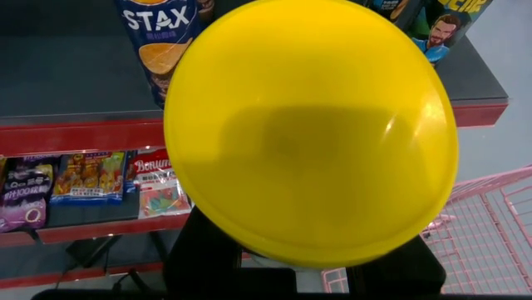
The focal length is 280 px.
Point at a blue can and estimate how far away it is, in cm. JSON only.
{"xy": [161, 21], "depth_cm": 22.4}
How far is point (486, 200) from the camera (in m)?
0.76
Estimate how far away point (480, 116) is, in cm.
43.2
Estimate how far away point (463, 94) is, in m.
0.41
